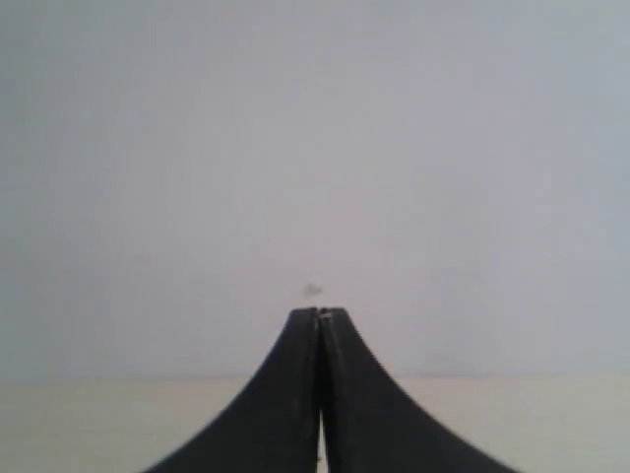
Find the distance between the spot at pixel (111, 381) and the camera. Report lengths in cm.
63.8
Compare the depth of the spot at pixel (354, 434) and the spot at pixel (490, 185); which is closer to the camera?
spot at pixel (354, 434)
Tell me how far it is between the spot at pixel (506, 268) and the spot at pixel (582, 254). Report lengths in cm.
10.6
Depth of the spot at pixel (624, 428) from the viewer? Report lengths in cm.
60.6
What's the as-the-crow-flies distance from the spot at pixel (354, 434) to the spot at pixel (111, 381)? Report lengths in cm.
65.8
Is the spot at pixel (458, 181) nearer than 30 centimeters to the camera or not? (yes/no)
No
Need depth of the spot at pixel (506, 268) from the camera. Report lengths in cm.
65.9
